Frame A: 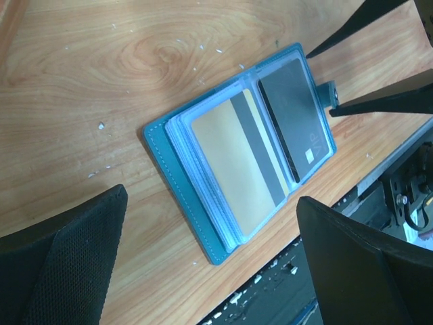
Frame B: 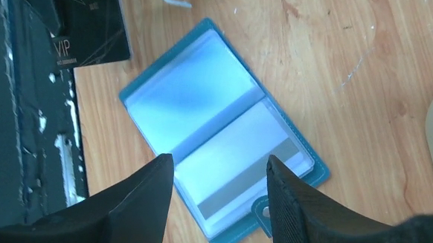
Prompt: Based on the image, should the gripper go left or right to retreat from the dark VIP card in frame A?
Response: left

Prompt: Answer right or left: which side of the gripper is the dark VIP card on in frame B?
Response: left

